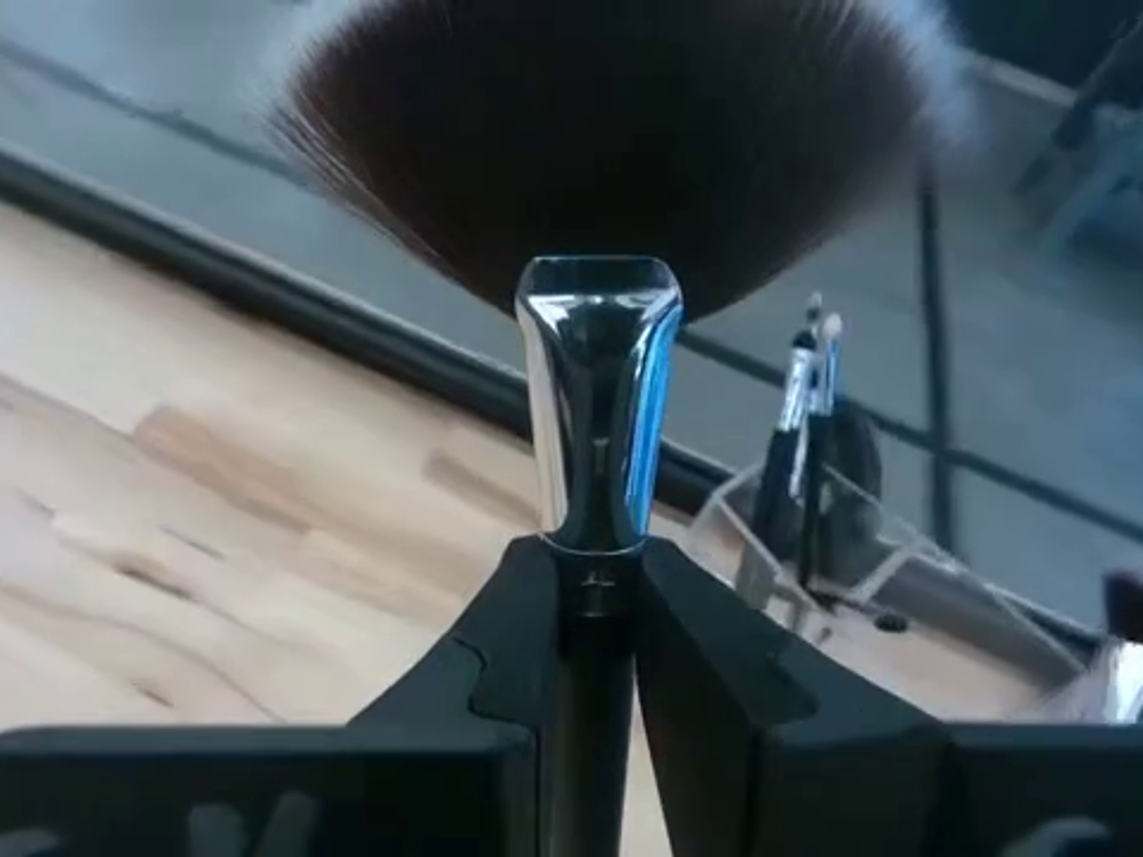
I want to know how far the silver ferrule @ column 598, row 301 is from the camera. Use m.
0.086m
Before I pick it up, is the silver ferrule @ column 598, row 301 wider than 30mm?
No
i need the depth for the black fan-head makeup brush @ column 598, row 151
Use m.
0.090m
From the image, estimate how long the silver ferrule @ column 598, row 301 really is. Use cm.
3.5cm
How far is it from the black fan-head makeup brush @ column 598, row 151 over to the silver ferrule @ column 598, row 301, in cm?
1.9cm
